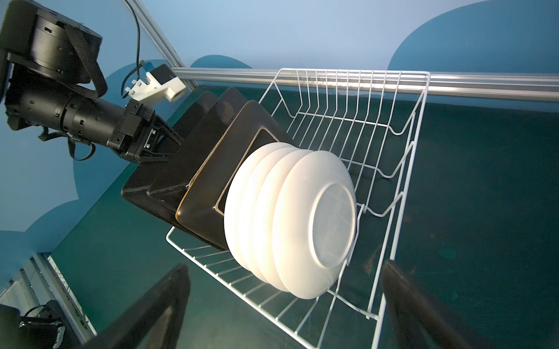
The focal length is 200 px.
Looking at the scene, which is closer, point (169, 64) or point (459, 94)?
point (459, 94)

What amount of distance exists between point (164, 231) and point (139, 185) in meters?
0.28

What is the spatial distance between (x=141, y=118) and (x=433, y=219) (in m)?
0.47

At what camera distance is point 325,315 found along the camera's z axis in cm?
31.0

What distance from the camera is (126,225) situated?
54.3 centimetres

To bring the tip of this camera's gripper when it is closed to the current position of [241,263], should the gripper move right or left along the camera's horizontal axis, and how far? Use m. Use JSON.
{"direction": "left", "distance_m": 0.053}

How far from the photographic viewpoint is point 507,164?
1.139ft

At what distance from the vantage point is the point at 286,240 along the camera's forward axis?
232 millimetres

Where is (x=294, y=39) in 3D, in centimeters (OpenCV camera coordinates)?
(3.6, -29.2, 51.2)

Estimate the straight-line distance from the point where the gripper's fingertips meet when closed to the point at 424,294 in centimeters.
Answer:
5.7

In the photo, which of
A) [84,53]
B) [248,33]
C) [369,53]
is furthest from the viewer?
[248,33]

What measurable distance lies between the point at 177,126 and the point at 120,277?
0.40 metres

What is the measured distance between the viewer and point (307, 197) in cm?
24.8

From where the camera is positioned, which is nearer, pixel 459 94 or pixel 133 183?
pixel 133 183

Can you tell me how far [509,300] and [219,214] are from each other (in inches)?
15.85

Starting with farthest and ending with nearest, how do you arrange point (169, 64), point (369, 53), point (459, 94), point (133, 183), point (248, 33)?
point (169, 64) → point (248, 33) → point (369, 53) → point (459, 94) → point (133, 183)

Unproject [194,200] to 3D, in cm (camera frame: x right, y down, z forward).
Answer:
(-11.1, 4.9, 24.8)

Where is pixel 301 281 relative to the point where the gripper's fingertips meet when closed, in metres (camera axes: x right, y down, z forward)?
(0.027, 0.094, 0.153)

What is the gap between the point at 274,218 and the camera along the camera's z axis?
232 mm

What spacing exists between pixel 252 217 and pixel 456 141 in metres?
0.43

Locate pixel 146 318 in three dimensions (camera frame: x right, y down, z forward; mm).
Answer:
(-50, 55, 72)

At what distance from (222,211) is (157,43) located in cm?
78.6

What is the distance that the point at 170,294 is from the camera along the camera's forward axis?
0.09m

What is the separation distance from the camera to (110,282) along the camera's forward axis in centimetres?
46.0

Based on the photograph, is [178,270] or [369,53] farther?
[369,53]

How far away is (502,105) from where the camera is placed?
402 millimetres

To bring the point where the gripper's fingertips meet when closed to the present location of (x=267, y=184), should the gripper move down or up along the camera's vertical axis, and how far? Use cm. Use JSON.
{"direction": "up", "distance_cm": 2.0}
